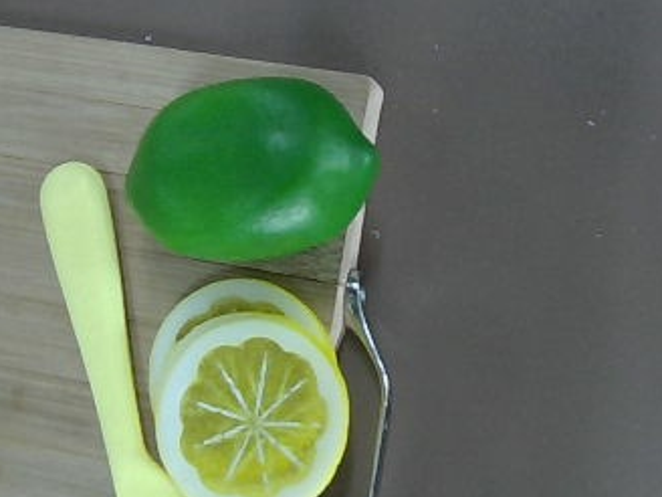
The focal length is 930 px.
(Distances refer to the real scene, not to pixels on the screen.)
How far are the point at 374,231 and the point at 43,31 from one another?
0.13 metres

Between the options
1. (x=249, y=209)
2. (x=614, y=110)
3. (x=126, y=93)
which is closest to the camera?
(x=249, y=209)

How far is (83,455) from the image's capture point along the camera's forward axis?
0.31 metres

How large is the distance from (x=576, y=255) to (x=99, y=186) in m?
0.15

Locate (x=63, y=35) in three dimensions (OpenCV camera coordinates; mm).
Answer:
(-87, -70, 315)

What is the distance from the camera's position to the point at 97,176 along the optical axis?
0.30 meters

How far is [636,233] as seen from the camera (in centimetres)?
28.4

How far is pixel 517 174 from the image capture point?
29.3 cm

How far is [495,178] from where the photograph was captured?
29.4 centimetres

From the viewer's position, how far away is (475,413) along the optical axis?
29.4cm

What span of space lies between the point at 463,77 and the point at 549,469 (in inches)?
5.01

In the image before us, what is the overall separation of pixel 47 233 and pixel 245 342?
0.249 feet

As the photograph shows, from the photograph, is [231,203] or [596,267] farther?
[596,267]

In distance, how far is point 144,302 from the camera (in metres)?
0.30

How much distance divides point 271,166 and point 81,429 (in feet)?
0.39

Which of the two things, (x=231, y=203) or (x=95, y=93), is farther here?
(x=95, y=93)

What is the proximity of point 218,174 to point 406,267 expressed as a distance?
0.08 metres

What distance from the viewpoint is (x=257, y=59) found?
0.31m

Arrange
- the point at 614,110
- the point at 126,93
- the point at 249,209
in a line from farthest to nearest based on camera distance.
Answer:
the point at 126,93, the point at 614,110, the point at 249,209

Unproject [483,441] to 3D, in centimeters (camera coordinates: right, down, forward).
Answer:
(4.8, 6.1, 29.4)

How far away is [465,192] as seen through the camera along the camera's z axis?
0.30 metres

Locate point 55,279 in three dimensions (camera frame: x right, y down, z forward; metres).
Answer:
(-0.088, 0.010, 0.311)

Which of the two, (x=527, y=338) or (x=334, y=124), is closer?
(x=334, y=124)
